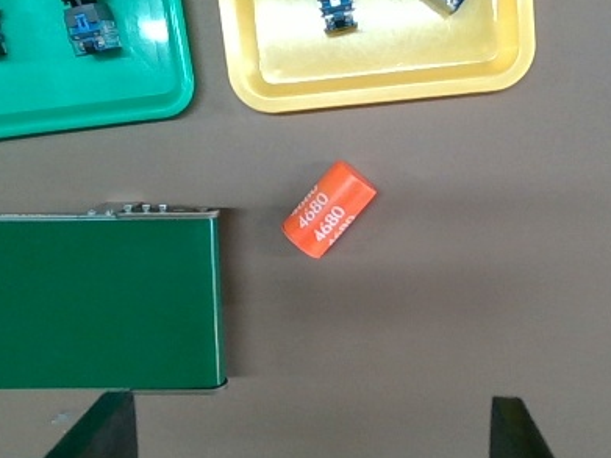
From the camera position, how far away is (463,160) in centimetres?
54.3

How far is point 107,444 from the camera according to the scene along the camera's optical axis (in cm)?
14.0

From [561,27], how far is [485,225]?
0.628 ft

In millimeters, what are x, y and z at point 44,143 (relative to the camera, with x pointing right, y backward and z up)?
(-240, -574, 80)

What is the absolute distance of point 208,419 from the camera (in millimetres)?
622

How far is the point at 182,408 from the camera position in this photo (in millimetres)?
622

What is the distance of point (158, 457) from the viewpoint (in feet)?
2.09

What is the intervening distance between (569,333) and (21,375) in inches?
19.64

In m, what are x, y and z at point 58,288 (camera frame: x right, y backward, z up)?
(-0.206, -0.530, -0.049)

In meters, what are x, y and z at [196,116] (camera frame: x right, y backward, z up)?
(-0.099, -0.556, 0.103)

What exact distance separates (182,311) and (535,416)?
357 millimetres

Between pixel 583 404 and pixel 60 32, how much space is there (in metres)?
0.61

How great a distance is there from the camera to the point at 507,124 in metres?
0.53

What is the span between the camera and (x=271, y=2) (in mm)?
528

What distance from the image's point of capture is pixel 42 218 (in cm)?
52.5

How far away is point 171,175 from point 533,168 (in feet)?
1.10

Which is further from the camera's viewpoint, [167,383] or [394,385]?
[394,385]

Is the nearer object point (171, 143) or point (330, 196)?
point (330, 196)

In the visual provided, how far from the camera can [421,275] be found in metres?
0.57

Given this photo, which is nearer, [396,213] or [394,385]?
[396,213]

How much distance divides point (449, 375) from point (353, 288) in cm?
12.9
